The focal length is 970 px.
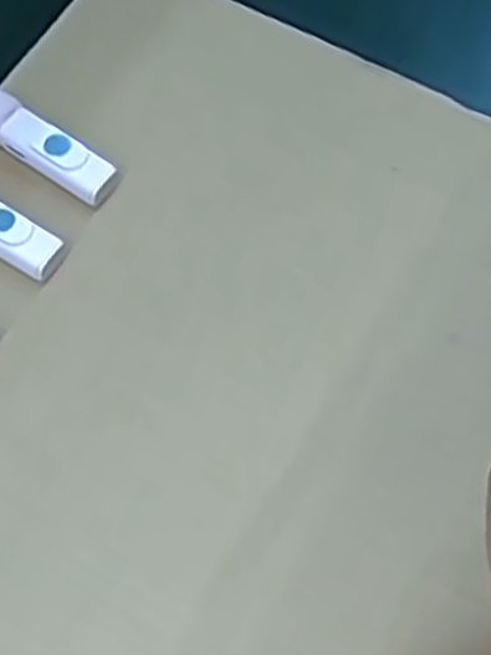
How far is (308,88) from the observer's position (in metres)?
0.376

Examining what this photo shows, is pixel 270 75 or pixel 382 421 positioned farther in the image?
pixel 270 75

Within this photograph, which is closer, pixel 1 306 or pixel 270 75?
pixel 1 306

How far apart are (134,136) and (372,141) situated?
9.0 cm

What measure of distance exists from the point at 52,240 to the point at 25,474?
0.269 feet

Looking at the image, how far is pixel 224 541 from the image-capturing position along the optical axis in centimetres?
31.2

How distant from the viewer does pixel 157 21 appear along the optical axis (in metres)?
0.393

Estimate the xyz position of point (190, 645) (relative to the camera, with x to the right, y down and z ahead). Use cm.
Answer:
(-1.7, 9.7, 29.8)

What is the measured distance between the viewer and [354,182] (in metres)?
0.358

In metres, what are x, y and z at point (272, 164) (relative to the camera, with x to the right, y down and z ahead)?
(0.010, -0.061, 0.361)

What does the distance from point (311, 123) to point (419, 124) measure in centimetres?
4.1

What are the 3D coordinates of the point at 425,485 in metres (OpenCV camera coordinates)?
(0.059, 0.052, 0.320)

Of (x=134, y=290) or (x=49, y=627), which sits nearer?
(x=49, y=627)

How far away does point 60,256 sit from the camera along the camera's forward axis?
1.122 feet

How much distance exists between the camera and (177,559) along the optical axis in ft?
1.013

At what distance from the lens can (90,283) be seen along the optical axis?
0.343 metres

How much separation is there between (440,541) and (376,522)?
0.070ft

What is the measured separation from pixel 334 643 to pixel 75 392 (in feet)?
0.388

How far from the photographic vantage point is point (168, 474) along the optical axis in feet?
1.048

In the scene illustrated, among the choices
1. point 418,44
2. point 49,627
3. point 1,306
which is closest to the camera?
point 49,627

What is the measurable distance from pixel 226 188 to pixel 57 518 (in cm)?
13.4

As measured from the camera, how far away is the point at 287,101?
0.373m

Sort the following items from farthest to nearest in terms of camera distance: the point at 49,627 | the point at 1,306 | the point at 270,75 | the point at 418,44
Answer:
1. the point at 418,44
2. the point at 270,75
3. the point at 1,306
4. the point at 49,627
